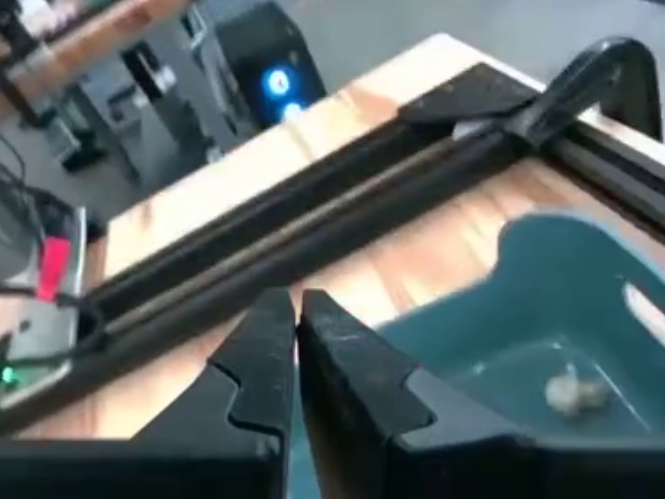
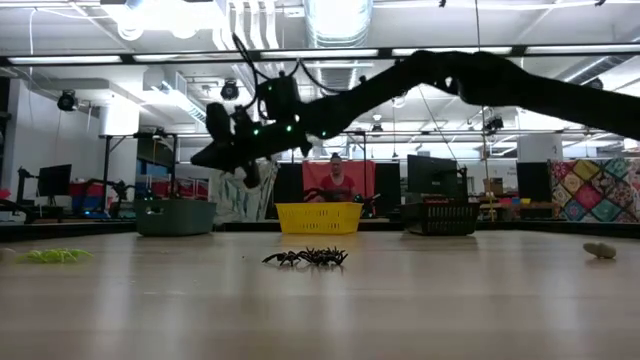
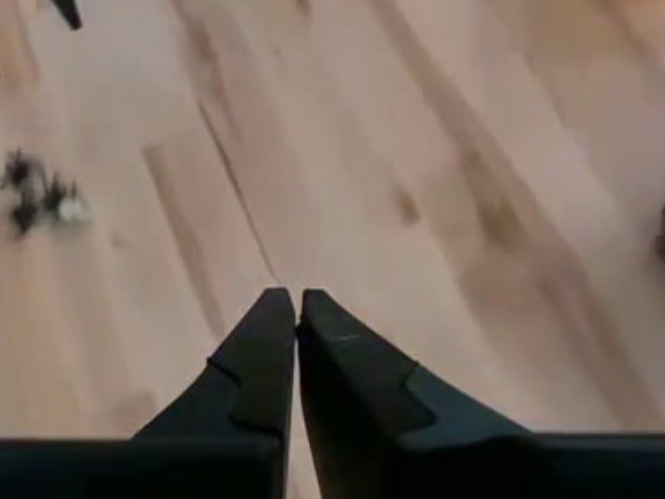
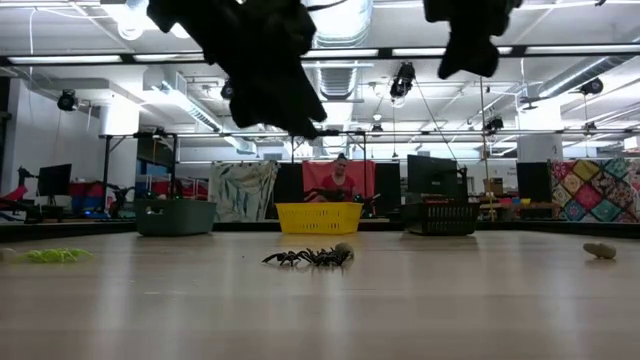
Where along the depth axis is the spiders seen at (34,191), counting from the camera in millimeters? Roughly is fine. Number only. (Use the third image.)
339
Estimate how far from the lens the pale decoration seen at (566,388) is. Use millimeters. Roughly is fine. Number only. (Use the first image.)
217
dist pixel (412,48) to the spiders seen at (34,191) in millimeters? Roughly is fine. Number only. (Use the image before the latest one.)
245
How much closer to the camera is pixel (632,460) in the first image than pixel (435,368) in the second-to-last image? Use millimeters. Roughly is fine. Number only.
267
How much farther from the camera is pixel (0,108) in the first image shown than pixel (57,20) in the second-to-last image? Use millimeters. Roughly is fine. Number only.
899
